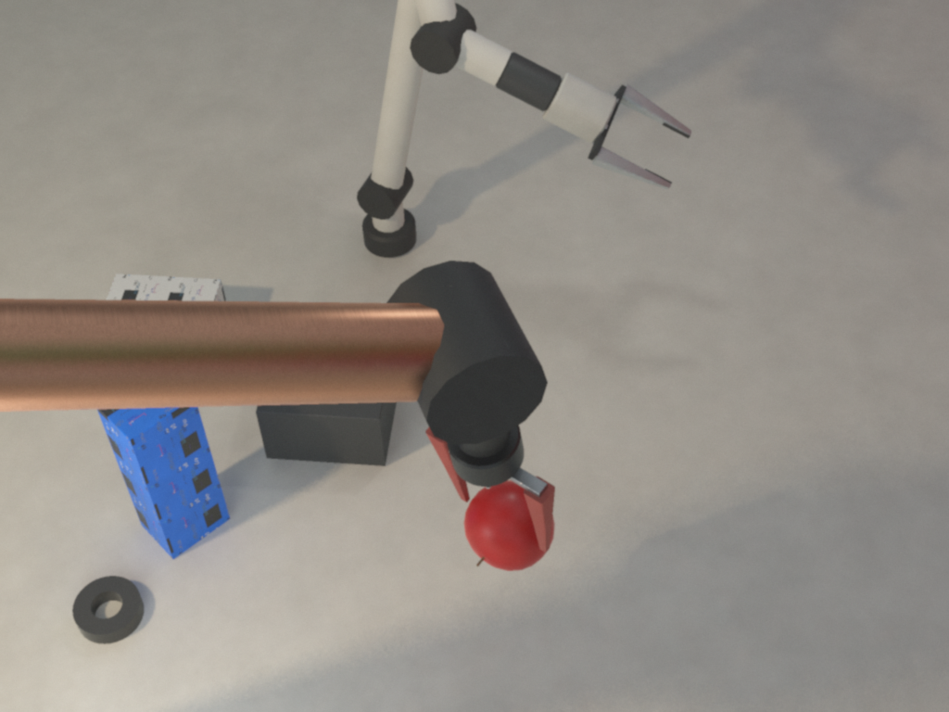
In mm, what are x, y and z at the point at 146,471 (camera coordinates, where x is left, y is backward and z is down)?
(319, -1290, 112)

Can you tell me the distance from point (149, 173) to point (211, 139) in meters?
0.104

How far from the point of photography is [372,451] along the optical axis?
4.791ft

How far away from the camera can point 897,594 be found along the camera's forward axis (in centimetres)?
135.7

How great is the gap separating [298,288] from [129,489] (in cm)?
38.9

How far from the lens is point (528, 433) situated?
1.505m

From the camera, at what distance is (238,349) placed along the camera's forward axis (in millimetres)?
870

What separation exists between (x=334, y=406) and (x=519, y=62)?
414 mm

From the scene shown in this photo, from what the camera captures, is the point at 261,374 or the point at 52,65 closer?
the point at 261,374

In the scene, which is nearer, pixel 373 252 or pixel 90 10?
pixel 373 252

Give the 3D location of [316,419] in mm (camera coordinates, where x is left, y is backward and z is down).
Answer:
(170, -1425, 68)

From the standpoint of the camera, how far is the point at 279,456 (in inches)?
58.44

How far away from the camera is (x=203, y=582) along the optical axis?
1.386 m

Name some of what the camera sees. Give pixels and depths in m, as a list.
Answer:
- box (168, 473): 1.316 m

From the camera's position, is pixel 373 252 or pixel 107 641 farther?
pixel 373 252

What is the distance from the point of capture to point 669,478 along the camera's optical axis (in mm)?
1459

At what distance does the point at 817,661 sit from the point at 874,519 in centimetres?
18.8

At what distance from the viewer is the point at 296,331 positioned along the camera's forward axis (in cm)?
89.1
